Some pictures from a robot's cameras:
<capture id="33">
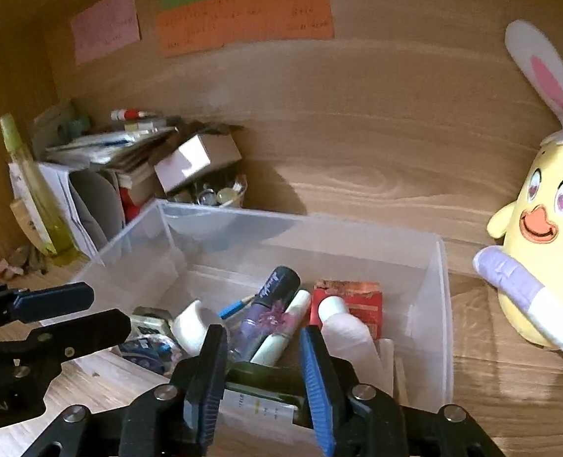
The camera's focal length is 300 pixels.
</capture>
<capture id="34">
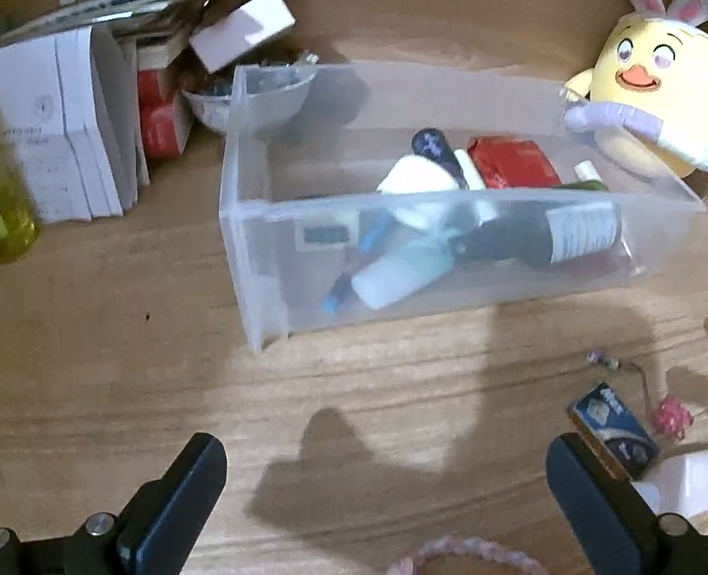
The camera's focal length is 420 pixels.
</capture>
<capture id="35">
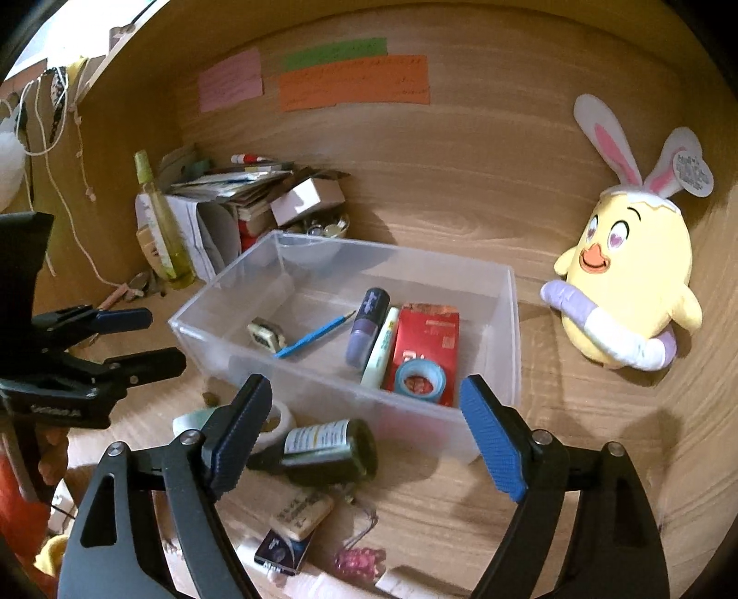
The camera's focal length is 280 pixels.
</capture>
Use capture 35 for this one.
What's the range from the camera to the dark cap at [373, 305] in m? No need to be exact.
0.27 metres.
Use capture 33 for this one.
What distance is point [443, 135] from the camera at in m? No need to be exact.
It's roughly 0.27 metres from the lens.
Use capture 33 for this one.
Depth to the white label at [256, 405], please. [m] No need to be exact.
It's roughly 0.13 metres from the lens.
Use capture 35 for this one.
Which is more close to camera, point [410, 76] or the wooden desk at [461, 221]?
Point [410, 76], it seems.
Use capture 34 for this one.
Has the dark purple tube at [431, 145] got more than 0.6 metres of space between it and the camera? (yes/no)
No
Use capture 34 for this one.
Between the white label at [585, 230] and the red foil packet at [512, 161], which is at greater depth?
The red foil packet, by depth.
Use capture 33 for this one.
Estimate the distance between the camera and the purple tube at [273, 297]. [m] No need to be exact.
Depth: 0.23 metres.
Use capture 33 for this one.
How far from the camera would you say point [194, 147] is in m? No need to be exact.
Roughly 0.30 metres.
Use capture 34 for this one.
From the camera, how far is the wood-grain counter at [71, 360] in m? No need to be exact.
Looks like 0.17 metres.
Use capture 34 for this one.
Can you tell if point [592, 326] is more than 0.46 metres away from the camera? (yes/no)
No
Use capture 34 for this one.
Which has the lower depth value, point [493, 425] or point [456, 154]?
Point [493, 425].
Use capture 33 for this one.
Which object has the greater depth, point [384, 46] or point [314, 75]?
The more distant is point [314, 75].
